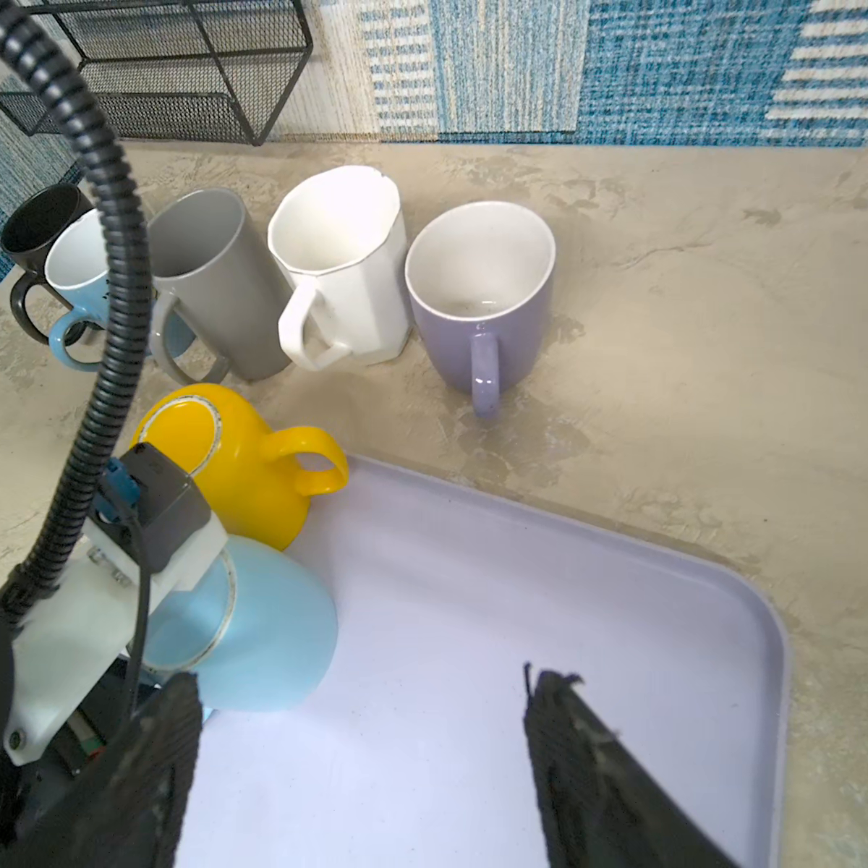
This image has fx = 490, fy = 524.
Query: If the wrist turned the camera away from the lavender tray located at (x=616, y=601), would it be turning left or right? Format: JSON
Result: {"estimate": "left"}
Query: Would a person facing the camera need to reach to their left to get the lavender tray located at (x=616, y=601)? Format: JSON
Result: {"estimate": "yes"}
